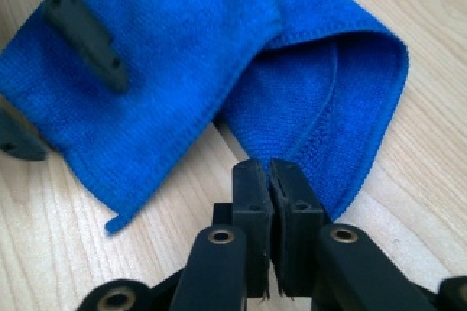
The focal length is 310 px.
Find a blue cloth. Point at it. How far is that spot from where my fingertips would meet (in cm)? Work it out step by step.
Where the fingertips would meet: at (262, 186), depth ~ 11.2 cm
Blue cloth: at (278, 58), depth ~ 13.4 cm
Forward = object depth - fingertip depth = 13.4 - 11.2 = 2.2 cm
Right of the fingertips ~ 0.9 cm
Down from the fingertips ~ -5.3 cm
Distance = sqrt(forward**2 + right**2 + down**2) = sqrt(2.2**2 + 0.9**2 + (-5.3)**2) = 5.8 cm
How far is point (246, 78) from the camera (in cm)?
12.4
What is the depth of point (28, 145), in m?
0.114
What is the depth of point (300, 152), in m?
0.111
